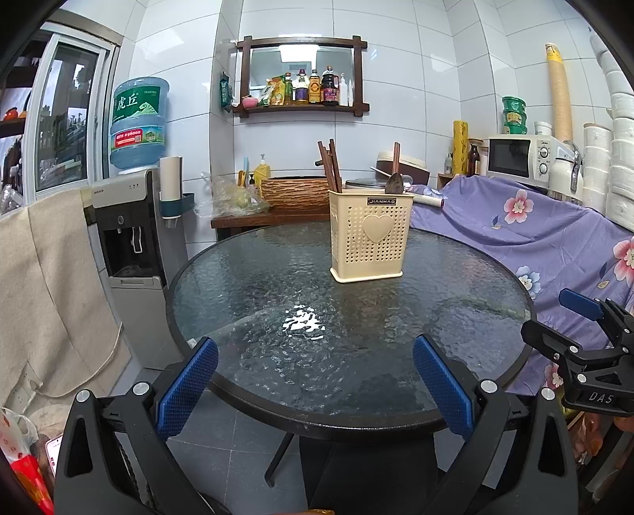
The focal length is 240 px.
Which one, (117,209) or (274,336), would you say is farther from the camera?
(117,209)

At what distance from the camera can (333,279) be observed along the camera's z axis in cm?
45.0

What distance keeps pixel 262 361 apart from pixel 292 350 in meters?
0.039

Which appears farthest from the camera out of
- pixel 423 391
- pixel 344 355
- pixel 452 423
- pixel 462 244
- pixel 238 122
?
pixel 238 122

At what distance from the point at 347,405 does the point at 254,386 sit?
0.096 meters

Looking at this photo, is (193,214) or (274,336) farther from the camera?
(193,214)

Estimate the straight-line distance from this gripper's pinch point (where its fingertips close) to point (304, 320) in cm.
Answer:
20.6

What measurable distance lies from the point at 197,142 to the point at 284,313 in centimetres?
94.0

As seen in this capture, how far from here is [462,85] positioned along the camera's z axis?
1.092 metres

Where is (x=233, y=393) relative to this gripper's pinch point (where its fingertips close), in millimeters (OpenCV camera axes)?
(-82, 91, 77)

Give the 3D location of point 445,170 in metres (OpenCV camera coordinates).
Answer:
(0.857, -0.640, 1.367)

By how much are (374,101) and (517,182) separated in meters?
0.936

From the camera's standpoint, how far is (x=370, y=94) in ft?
3.867

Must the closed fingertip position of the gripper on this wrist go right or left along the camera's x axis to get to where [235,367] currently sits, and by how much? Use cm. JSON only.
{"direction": "left", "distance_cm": 9.1}

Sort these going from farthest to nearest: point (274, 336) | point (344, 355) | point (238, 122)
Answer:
1. point (238, 122)
2. point (274, 336)
3. point (344, 355)

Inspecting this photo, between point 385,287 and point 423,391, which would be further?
point 385,287

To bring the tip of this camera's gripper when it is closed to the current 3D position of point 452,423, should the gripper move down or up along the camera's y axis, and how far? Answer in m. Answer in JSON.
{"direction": "down", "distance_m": 0.021}

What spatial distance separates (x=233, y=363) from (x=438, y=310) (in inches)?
11.93

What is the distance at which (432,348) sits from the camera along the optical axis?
92 millimetres

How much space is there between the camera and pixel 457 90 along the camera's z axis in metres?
1.143

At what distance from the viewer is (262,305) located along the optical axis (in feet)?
1.205

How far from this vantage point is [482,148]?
40.62 inches

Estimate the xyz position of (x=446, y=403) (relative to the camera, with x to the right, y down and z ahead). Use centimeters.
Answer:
(4.8, 5.1, 7.1)

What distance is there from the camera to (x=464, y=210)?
935 mm

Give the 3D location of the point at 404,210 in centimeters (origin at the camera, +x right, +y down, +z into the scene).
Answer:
(15.3, -9.8, 39.6)

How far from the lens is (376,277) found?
1.447 ft

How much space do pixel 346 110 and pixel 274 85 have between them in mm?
432
